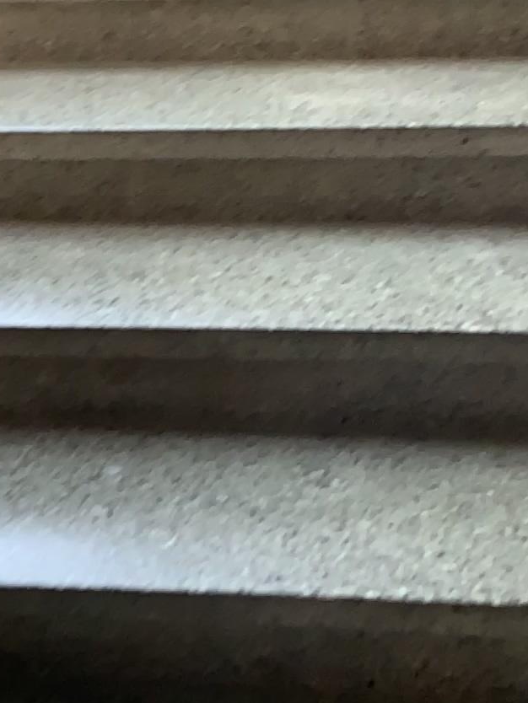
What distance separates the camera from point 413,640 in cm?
144

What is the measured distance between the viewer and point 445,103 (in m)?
1.77

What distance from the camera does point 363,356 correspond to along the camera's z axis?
164 cm

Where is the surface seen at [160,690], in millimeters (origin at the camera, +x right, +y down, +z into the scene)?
(-108, 350, 1437)

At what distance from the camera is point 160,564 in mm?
1467

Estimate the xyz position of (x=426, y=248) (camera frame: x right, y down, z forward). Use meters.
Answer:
(0.20, -0.13, 1.63)

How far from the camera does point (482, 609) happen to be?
4.74 ft

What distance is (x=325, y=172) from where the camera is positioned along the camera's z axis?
1.79 m

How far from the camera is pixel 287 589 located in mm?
1432

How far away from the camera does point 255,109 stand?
1809mm

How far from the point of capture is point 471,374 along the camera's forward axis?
1606 mm
